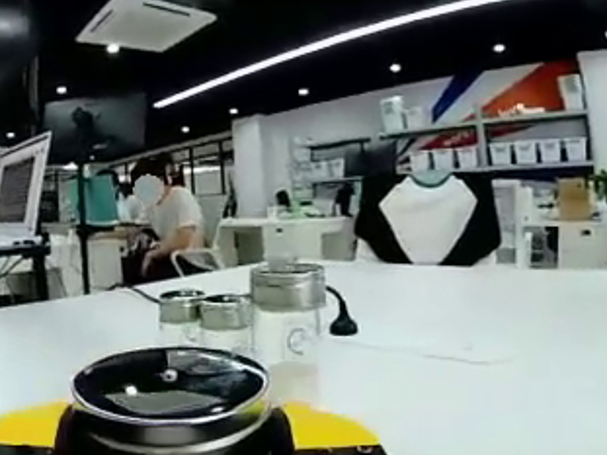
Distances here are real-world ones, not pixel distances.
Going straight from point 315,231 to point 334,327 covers 330 centimetres.
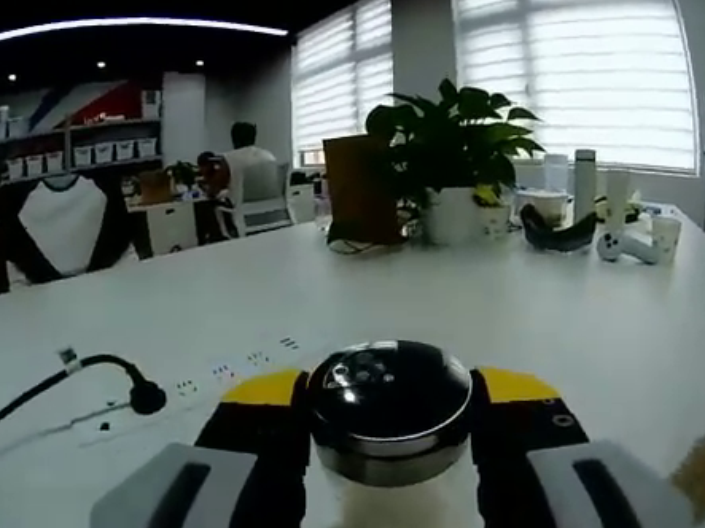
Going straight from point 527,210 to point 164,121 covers 479 centimetres.
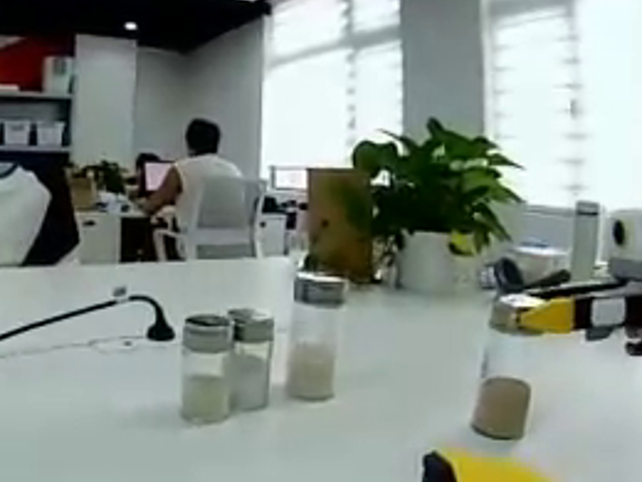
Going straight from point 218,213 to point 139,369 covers 229 centimetres.
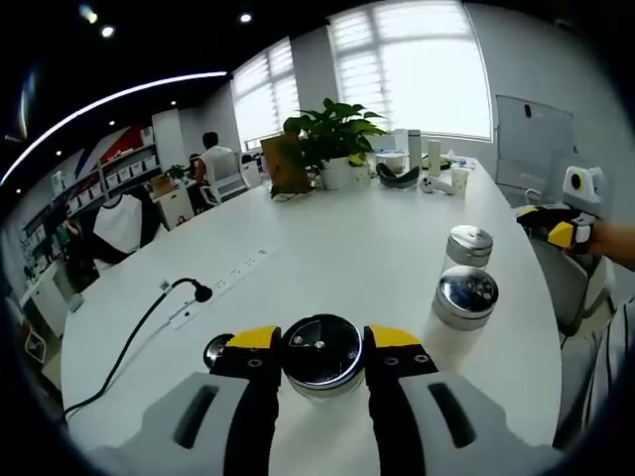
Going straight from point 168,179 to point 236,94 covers 231 centimetres.
